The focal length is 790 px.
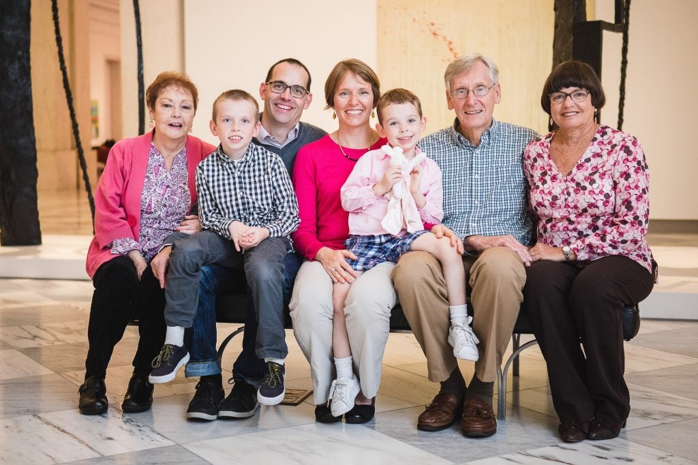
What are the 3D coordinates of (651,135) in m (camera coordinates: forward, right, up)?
(8.56, 3.26, 1.05)

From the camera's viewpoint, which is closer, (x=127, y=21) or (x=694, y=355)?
(x=694, y=355)

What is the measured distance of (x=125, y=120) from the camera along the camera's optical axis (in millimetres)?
7078

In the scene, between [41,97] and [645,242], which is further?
[41,97]

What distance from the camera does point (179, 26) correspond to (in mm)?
6785

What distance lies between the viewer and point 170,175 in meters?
3.33

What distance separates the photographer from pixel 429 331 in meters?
2.84

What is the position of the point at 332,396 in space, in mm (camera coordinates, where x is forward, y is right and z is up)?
(2881, -61, -596)

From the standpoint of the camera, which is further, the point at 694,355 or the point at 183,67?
the point at 183,67

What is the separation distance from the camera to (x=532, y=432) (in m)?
2.87

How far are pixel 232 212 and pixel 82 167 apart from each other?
142 inches

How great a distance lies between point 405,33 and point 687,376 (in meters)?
6.39

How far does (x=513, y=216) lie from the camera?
321 cm

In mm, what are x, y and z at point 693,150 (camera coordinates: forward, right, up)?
(8562, 3719, 883)

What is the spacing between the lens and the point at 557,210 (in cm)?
303

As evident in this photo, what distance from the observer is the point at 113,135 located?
2214 cm

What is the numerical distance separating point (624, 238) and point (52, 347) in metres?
2.95

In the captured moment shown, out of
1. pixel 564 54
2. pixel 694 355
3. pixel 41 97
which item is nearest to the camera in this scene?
pixel 694 355

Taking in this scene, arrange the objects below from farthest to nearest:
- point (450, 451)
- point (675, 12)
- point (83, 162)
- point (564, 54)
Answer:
point (675, 12) → point (83, 162) → point (564, 54) → point (450, 451)

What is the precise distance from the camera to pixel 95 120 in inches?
823

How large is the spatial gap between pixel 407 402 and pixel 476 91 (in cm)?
130

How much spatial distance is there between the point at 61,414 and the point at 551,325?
1.88 metres

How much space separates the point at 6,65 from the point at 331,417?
5.21 m
